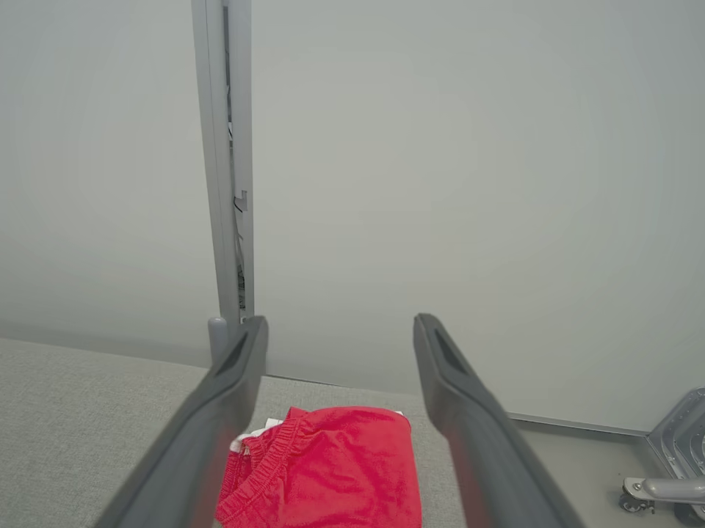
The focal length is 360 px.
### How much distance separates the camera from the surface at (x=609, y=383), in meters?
about 0.686 meters

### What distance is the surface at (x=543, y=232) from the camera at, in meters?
about 0.570 meters

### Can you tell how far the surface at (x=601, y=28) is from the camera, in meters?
about 0.450 meters

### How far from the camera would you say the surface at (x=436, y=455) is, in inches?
about 14.6 inches

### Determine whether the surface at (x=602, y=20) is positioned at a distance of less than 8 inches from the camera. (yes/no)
no

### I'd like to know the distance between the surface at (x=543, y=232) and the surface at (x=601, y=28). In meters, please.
about 0.262 meters

